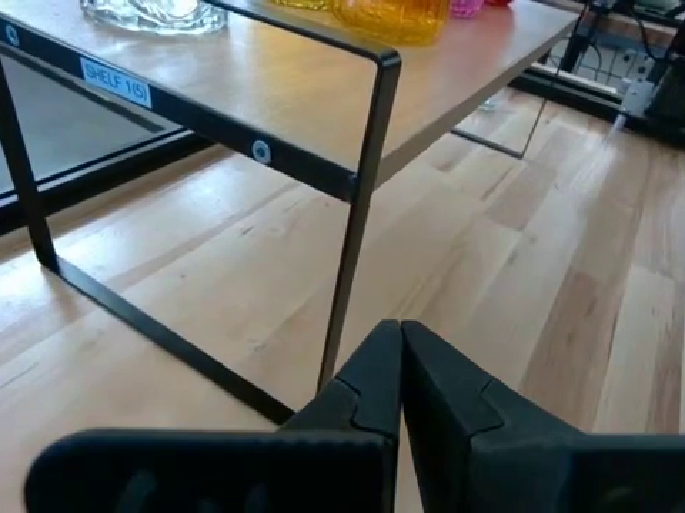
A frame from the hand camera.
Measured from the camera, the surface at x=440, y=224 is 37.9 centimeters away.
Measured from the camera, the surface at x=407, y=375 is 8.4 centimeters away.
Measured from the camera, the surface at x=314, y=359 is 26.1 centimeters away.
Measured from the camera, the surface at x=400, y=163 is 15.8 centimeters away.
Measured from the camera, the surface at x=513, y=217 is 40.4 centimeters away.
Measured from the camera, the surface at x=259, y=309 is 28.4 centimeters away.
